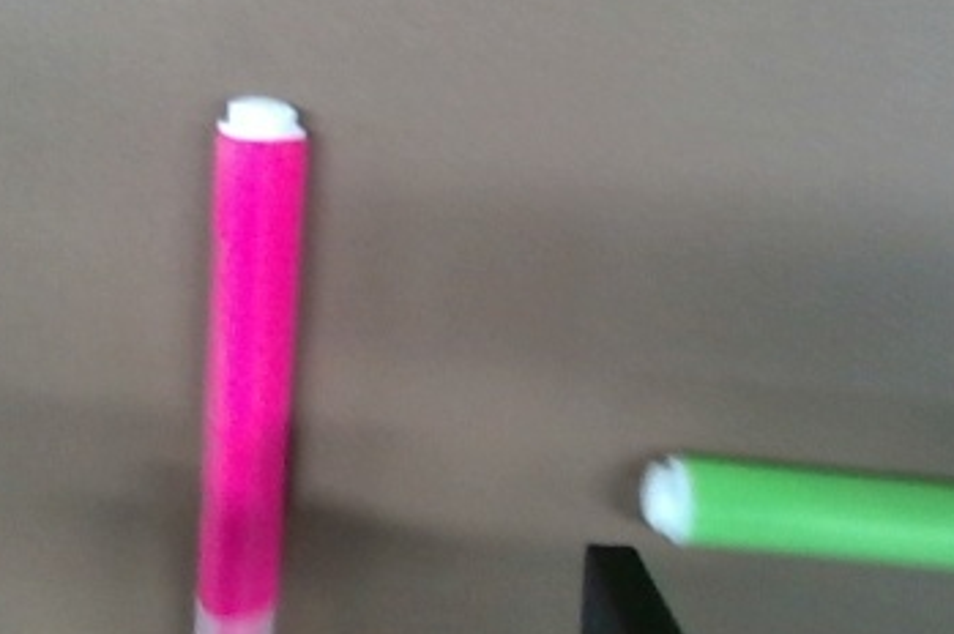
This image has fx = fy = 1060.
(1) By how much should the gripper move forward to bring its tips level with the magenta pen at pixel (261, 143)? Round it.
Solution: 0.03 meters along the approach axis.
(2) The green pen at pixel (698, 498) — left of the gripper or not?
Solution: no
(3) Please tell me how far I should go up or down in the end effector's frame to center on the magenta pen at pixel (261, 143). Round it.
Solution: Go 0.06 meters up.
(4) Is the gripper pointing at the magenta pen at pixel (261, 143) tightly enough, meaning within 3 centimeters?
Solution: no
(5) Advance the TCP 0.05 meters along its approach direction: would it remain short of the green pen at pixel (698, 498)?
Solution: no
